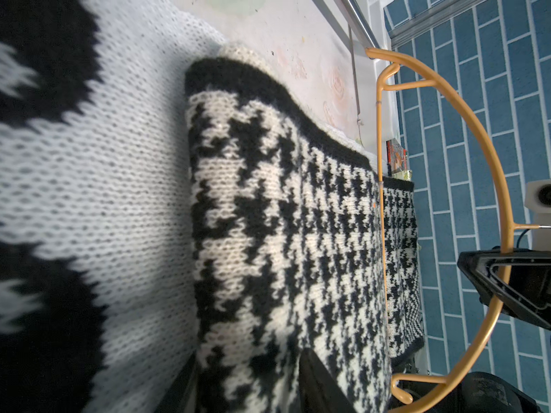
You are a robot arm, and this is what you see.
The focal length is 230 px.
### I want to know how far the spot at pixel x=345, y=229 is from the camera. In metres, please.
0.171

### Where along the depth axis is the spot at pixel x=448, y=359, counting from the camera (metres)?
0.627

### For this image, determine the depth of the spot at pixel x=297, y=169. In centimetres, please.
10.6

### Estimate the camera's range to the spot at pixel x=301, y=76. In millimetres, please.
240

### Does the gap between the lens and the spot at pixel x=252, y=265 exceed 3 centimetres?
Yes.

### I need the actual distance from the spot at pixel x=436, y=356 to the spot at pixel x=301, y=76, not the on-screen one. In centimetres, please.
75.5

